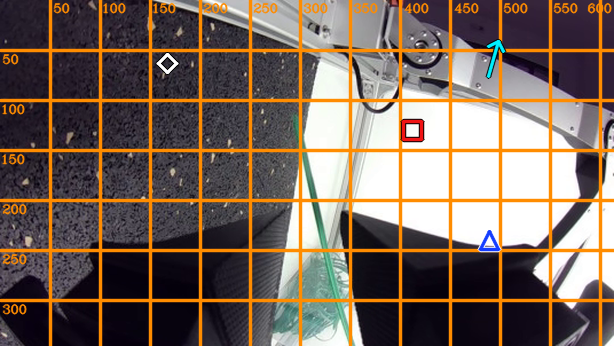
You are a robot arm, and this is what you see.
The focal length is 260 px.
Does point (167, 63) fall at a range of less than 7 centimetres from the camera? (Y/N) N
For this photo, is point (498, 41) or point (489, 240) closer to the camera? point (489, 240)
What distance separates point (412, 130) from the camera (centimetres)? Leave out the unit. 63.5
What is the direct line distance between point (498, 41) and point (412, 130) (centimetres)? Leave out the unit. 238.3
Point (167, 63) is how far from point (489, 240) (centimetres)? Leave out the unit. 82.9
